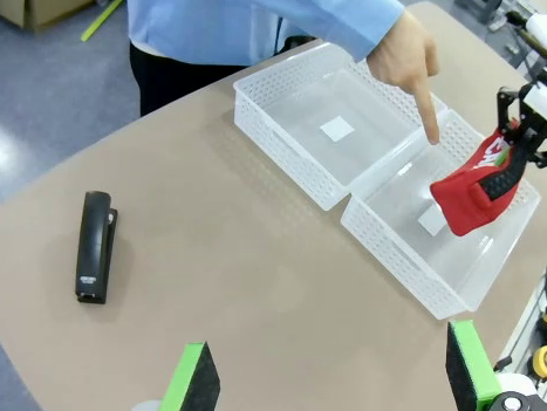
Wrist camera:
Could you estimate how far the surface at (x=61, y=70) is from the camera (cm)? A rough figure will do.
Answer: 178 centimeters
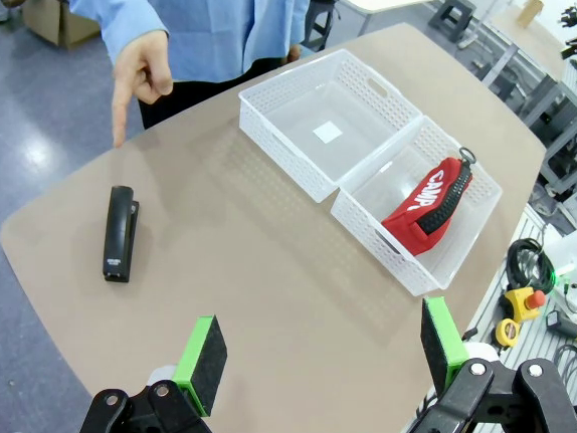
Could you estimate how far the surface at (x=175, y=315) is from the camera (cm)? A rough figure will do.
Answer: 44 centimeters
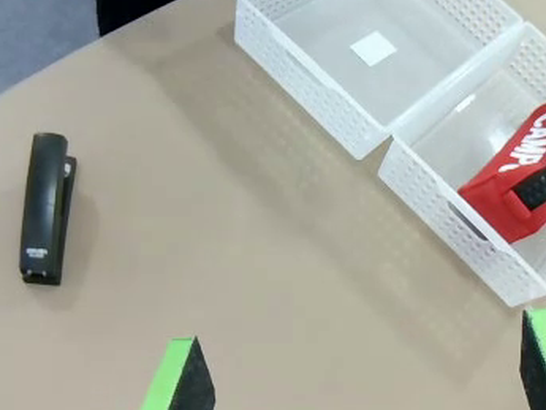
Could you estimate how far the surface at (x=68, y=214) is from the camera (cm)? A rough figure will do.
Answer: 48 centimeters
